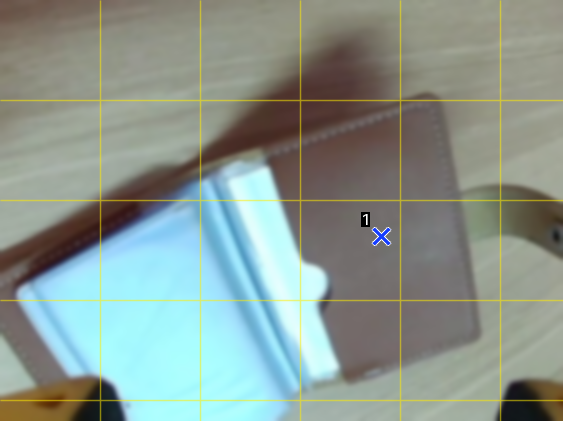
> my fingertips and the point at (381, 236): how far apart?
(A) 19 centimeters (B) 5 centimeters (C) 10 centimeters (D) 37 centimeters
(C)
